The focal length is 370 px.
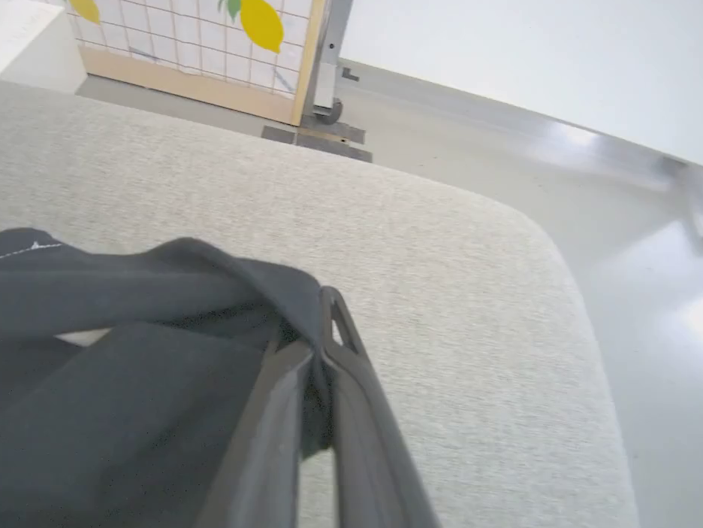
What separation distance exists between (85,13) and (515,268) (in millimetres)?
832

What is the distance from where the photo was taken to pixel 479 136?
98.7 centimetres

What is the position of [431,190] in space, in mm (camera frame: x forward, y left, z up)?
(323, -66, 62)

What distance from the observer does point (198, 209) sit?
0.231 metres

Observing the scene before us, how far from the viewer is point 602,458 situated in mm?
249

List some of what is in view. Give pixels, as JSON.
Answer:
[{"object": "garment", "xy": [46, 368]}]

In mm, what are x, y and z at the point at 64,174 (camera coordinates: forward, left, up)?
(213, 185, 58)

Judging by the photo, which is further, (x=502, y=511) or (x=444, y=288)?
(x=444, y=288)

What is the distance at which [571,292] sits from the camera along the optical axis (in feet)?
1.073

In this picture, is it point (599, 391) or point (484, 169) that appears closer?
point (599, 391)

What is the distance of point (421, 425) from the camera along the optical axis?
213mm

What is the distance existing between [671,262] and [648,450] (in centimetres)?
48.3

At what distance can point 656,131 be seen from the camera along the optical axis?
964mm

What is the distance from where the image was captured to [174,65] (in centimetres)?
69.0

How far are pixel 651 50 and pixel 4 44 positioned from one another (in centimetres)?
122.0

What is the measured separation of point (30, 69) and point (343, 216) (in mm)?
687

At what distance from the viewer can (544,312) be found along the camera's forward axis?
0.968ft
